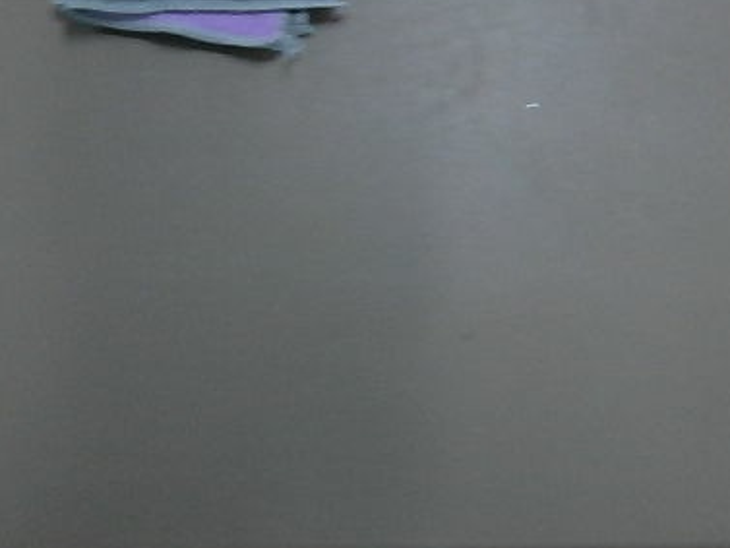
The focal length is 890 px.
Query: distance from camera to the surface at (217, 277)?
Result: About 434 mm.
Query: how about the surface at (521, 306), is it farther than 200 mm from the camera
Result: Yes.
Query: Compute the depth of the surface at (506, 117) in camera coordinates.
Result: About 453 mm.
